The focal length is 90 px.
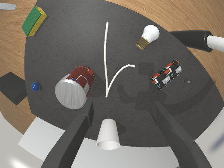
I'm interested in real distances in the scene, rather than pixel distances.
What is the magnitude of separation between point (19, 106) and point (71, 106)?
2.627m

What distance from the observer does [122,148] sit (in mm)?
528

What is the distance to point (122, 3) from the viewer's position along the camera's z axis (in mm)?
686

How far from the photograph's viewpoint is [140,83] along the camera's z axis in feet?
0.903

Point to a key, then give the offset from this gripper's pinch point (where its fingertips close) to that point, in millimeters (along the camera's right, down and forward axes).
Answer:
(186, 80), offset (270, -46, 146)

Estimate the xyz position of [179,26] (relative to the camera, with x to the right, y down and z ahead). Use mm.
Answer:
(845, -714, 747)

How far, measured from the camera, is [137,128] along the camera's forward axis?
0.377 m

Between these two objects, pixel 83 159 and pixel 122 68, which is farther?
pixel 83 159

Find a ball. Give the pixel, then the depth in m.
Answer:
(35, 86), 0.253 m

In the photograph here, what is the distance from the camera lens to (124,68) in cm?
25.6

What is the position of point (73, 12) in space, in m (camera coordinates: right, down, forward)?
(-0.107, -0.200, 0.182)

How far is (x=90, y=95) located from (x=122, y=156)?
495mm

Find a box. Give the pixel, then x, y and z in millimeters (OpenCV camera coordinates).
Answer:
[166, 75], at (166, -27, 239)

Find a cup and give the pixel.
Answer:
[108, 135]

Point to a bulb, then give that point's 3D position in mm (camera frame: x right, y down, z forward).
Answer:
(147, 36), at (86, -112, 184)

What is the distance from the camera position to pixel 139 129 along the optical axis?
382mm

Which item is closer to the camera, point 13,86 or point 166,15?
point 166,15

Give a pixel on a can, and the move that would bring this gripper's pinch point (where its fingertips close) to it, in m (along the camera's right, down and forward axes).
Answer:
(75, 87), offset (-0.084, -0.027, 0.041)

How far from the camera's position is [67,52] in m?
0.234

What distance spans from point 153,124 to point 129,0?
44.38 inches

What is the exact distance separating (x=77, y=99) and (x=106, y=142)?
243 mm

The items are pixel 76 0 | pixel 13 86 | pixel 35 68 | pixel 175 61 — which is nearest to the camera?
pixel 76 0

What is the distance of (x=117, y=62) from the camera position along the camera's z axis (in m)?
0.249
